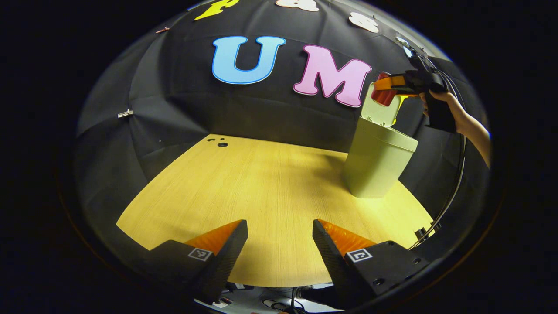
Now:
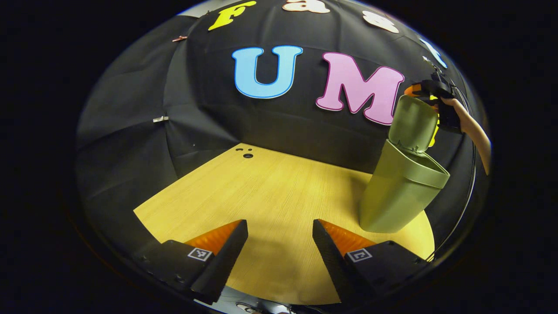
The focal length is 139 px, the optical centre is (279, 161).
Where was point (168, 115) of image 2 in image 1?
[132, 109]
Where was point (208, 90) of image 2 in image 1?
[178, 79]
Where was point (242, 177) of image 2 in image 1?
[225, 166]
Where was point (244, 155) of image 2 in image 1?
[218, 144]
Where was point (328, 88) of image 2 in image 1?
[305, 75]
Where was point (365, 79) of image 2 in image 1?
[338, 69]
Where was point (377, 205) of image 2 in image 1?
[366, 170]
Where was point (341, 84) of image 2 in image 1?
[318, 72]
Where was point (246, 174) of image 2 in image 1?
[228, 162]
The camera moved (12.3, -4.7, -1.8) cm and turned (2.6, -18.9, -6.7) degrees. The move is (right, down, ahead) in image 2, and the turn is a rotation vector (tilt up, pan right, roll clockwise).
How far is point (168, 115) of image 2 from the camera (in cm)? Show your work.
Match in image 1: (132, 109)
Lens distortion: too large to triangulate
Estimated depth ≈ 60.4 cm
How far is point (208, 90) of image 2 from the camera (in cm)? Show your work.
Match in image 1: (178, 79)
Lens distortion: too large to triangulate
Estimated depth ≈ 62.9 cm
